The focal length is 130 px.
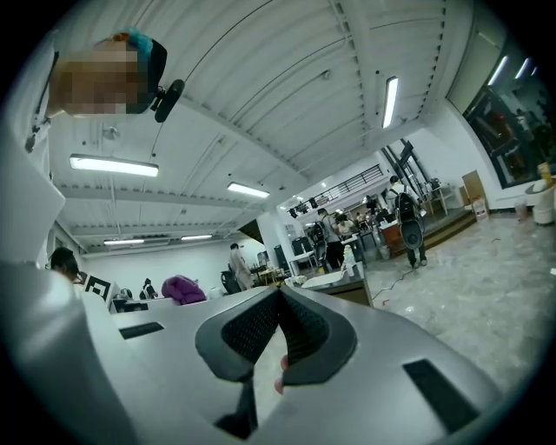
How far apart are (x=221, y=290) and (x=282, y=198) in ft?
14.42

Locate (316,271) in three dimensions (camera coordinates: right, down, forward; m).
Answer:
(1.088, 1.472, 3.653)

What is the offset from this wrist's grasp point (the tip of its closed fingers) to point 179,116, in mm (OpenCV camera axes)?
(-1141, -1263, 937)

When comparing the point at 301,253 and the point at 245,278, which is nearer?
the point at 245,278

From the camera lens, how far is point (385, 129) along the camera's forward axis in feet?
7.71

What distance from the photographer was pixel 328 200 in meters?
5.42

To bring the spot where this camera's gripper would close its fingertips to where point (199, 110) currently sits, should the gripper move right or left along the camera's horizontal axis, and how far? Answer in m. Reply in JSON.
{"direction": "left", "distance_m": 0.833}

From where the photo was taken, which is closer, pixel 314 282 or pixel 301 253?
pixel 314 282

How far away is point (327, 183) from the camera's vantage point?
5.37 m

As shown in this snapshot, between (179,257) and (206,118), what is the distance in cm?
498.6

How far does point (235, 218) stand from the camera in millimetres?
4819

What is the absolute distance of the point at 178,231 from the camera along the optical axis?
356.1 centimetres

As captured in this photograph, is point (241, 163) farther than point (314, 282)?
Yes

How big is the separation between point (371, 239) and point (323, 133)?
3.05 m

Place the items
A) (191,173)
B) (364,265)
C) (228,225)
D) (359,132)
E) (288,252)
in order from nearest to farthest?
(191,173), (359,132), (364,265), (288,252), (228,225)

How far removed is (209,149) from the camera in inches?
67.78

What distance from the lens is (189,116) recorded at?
1000 millimetres

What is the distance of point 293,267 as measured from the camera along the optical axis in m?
3.87

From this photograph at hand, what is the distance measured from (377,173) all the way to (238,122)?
237.14 inches

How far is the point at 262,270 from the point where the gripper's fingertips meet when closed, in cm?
454.9

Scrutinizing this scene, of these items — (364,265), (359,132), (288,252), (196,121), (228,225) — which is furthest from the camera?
(228,225)

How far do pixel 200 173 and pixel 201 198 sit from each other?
88.1 centimetres

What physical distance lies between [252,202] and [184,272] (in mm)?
3683

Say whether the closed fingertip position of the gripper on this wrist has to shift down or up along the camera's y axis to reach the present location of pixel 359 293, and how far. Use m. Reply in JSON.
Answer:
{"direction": "down", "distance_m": 0.506}

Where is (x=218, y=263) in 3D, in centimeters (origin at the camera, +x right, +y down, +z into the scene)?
(-256.6, 177.8, 510.5)

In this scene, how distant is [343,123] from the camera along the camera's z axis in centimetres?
202.1

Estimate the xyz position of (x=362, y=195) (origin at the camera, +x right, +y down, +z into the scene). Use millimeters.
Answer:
(3557, -1131, 5042)
